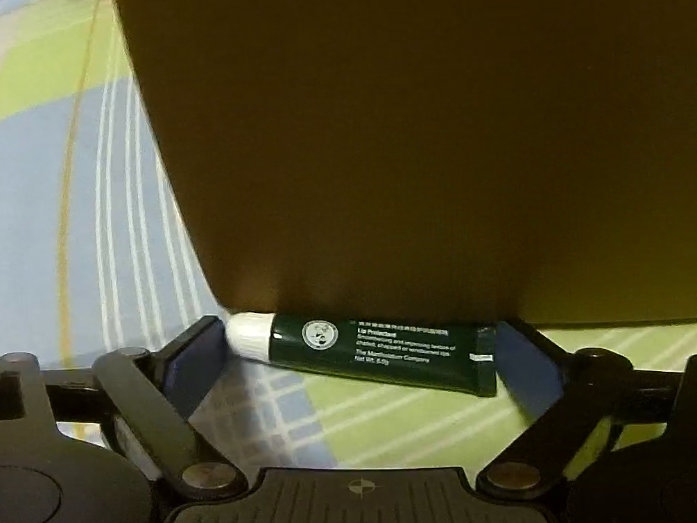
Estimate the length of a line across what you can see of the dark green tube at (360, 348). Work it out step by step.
Real size: about 1.8 cm
Edges: (358, 380), (362, 321)
Size in pixels = sqrt((362 - 358)^2 + (380 - 321)^2) = 59 px
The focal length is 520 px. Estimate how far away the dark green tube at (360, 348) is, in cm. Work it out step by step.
Depth = focal length * real size / size in pixels = 520 * 1.8 / 59 = 15.9 cm
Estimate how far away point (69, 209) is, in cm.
19.5
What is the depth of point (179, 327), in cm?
16.0
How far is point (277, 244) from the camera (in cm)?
13.2
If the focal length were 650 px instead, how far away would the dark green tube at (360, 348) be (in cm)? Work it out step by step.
Depth = focal length * real size / size in pixels = 650 * 1.8 / 59 = 19.8 cm
